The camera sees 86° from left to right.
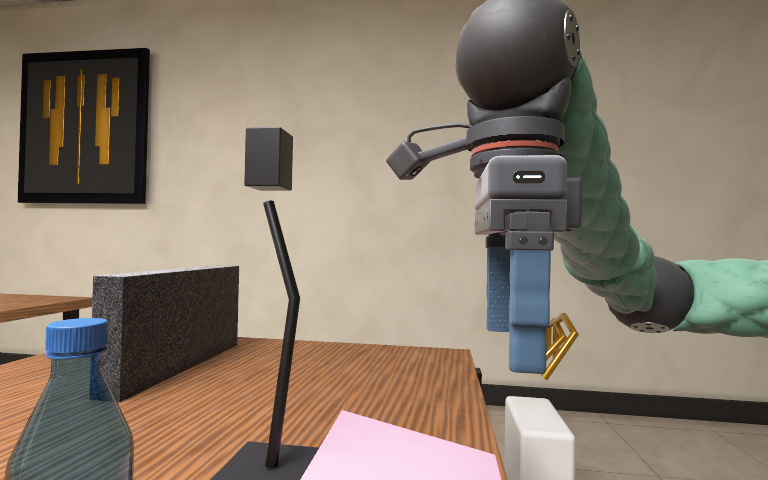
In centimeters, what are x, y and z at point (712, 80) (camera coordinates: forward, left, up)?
(269.0, -214.1, 103.9)

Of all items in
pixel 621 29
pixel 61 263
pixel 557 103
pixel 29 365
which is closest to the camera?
pixel 557 103

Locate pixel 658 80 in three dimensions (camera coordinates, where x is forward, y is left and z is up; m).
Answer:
(2.734, -1.818, 1.056)

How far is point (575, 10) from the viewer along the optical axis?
2812 millimetres

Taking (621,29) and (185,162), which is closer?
(621,29)

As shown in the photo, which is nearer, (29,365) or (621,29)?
(29,365)

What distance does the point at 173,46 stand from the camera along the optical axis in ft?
10.540

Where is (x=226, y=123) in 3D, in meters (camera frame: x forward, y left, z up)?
(3.143, 1.199, 0.887)

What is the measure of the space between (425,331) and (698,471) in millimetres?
1610

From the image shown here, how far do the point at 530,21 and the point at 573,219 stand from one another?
13.4 cm

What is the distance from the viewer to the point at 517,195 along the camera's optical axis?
256 millimetres

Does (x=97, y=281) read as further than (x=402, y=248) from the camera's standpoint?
No

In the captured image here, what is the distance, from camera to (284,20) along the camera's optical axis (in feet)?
10.147

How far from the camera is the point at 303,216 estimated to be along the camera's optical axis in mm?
3049

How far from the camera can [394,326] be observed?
115.97 inches

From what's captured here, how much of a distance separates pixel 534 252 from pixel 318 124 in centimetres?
298.8

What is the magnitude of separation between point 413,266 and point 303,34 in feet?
6.244

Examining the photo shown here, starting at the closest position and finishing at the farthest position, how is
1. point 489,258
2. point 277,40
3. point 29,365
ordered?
point 489,258, point 29,365, point 277,40

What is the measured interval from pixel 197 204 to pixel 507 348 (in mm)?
2518

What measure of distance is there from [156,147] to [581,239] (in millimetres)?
3484

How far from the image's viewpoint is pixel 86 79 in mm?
3216

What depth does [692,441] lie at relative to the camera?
2337mm

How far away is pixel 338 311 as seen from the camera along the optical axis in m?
3.002
